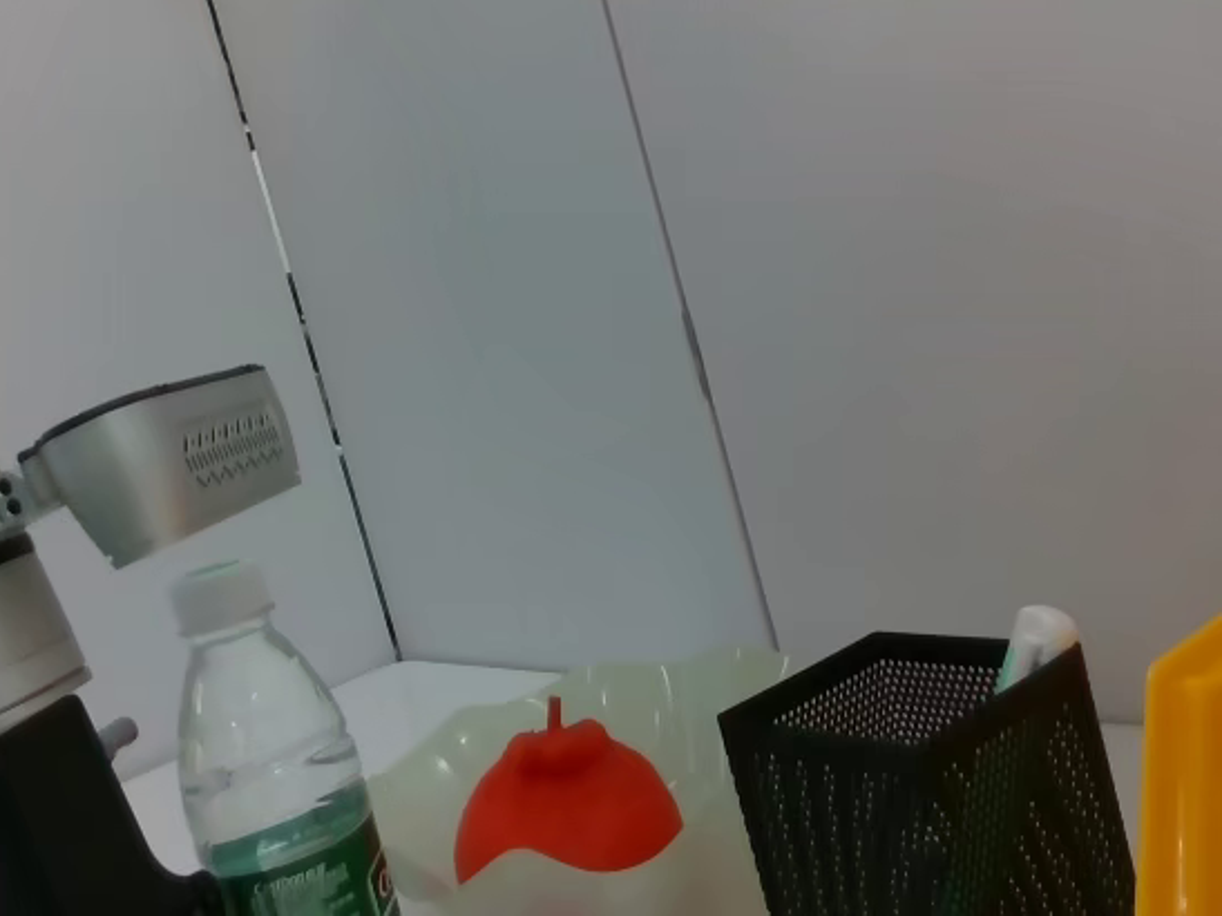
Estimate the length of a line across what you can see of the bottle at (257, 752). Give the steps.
True span ~ 5.6 cm
Edge pixels: (179, 774), (346, 729)
Span in the image = sqrt((346 - 179)**2 + (774 - 729)**2) = 173 px
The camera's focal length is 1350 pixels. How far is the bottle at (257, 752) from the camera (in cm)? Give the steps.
Distance from the camera = focal length * true span / span in the image = 1350 * 5.6 / 173 = 43.7 cm
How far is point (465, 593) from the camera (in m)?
0.945
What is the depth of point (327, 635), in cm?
101.0
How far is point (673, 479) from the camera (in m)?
0.754
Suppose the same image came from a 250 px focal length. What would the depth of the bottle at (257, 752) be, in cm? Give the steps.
Distance from the camera = focal length * true span / span in the image = 250 * 5.6 / 173 = 8.1 cm
